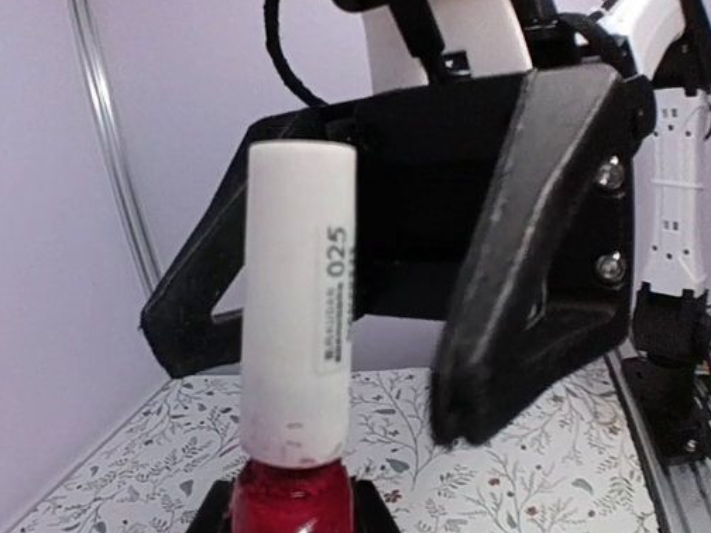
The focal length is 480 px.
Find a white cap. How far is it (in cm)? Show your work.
Pixel: (299, 231)
Edges: (246, 302), (350, 306)
Size in pixels = √((350 - 246)² + (306 - 302)²) = 104 px
Physical size ≈ 1.4 cm
Depth = focal length × physical size / size in pixels = 480 × 1.4 / 104 = 6.5 cm
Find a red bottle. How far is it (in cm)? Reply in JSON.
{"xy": [292, 516], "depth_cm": 6.0}
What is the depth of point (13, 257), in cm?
60.8
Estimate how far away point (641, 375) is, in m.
0.462
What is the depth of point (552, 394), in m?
0.516
